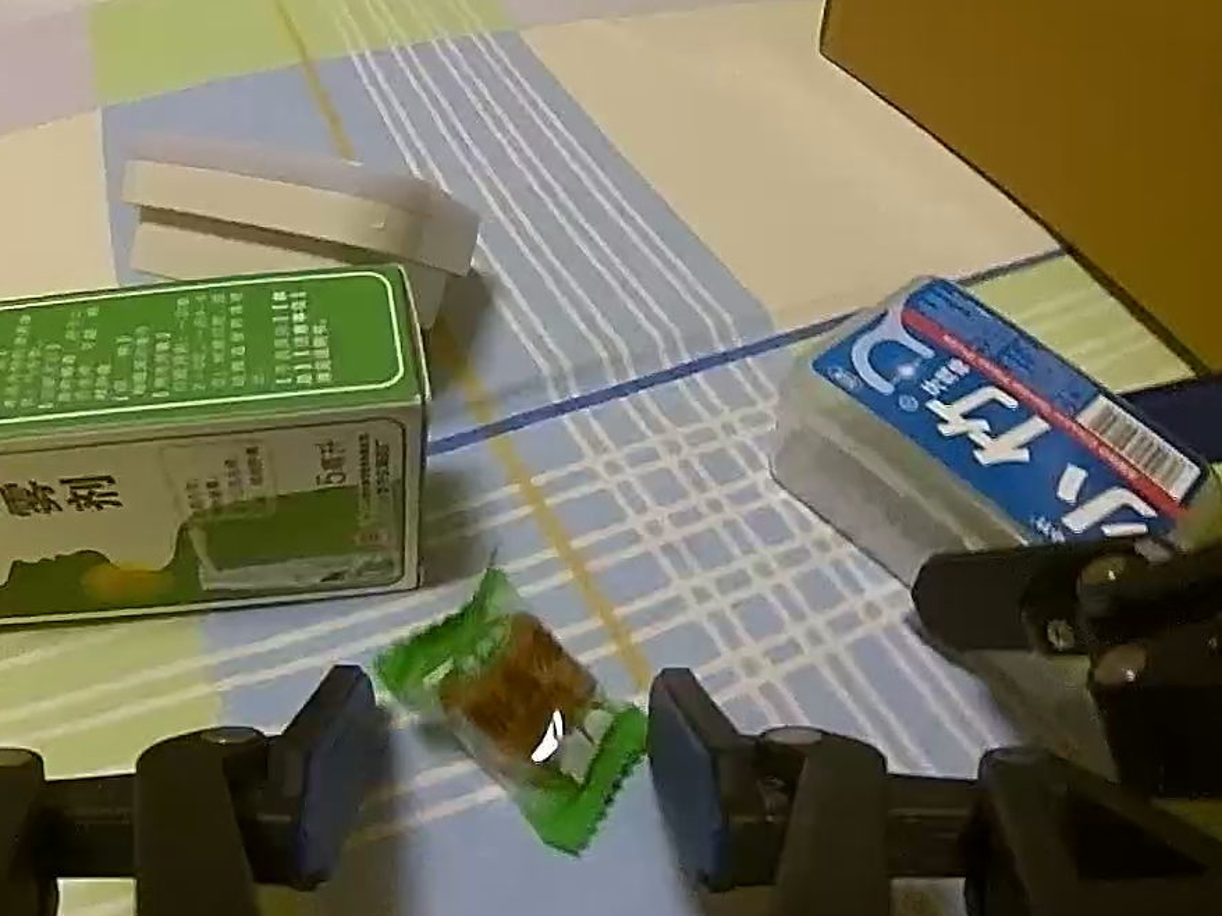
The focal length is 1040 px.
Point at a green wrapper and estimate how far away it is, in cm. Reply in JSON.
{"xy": [492, 675], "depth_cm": 15.5}
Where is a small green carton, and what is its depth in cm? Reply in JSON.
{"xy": [152, 450], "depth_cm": 14.8}
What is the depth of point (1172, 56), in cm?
21.5
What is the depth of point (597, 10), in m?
0.37
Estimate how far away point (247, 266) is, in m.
0.19
